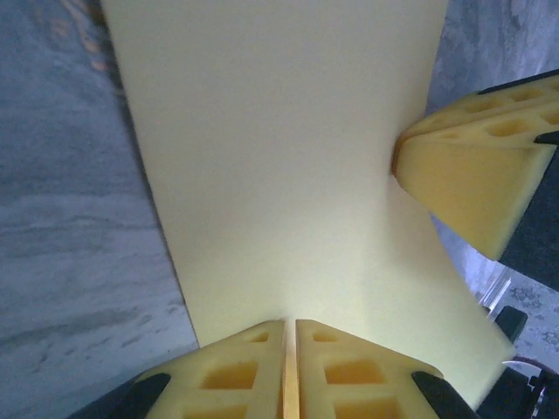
Question: What's the camera depth reading for point (232, 319)?
Answer: about 78 mm

Question: How far does the camera sit from point (342, 162)?
Answer: about 90 mm

Question: How far is point (386, 263) to point (244, 105)?
Answer: about 95 mm

Question: the depth at point (181, 324)?
Answer: about 67 mm

Question: Which is nearer to the camera, would you say: point (536, 217) or point (244, 105)?
Answer: point (244, 105)

Question: Guess how far point (386, 263) is from the lens.
Answer: about 134 mm

